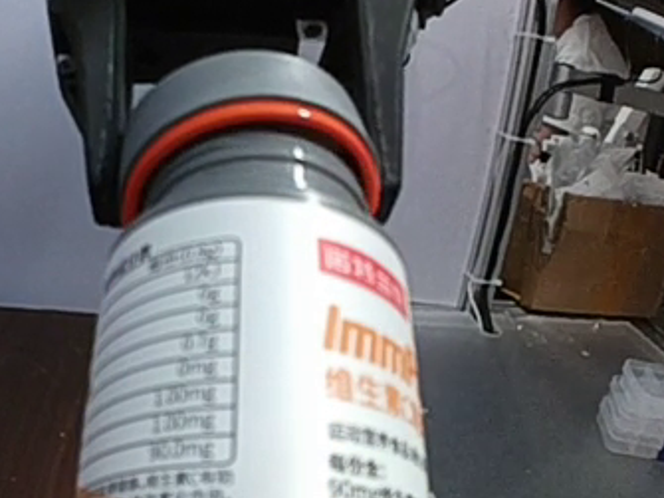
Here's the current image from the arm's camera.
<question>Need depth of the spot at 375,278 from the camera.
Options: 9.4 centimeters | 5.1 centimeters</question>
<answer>9.4 centimeters</answer>
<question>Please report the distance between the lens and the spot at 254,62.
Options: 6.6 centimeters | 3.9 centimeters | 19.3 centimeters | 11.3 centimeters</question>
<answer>11.3 centimeters</answer>
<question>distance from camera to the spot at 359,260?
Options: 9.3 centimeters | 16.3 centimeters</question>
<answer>9.3 centimeters</answer>
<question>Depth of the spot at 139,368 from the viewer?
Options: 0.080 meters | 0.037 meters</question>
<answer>0.080 meters</answer>
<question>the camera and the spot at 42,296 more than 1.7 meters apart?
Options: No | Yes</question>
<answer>No</answer>
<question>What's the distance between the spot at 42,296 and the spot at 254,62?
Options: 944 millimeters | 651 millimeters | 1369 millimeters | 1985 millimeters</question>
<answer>651 millimeters</answer>
